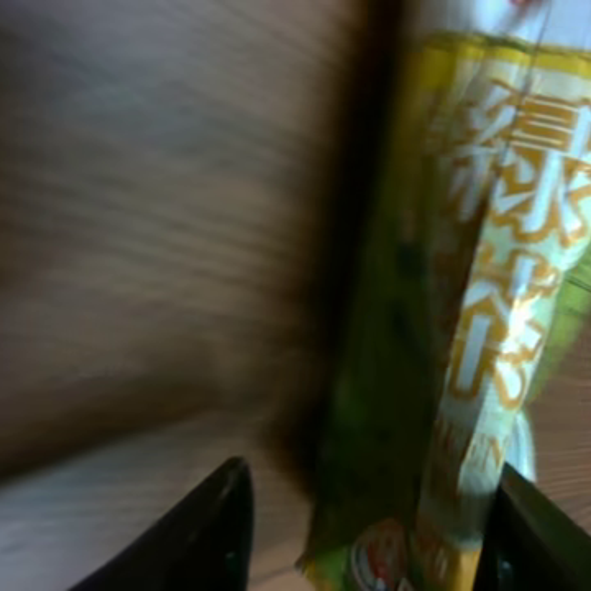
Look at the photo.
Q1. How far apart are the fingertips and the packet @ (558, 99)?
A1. 7.2 cm

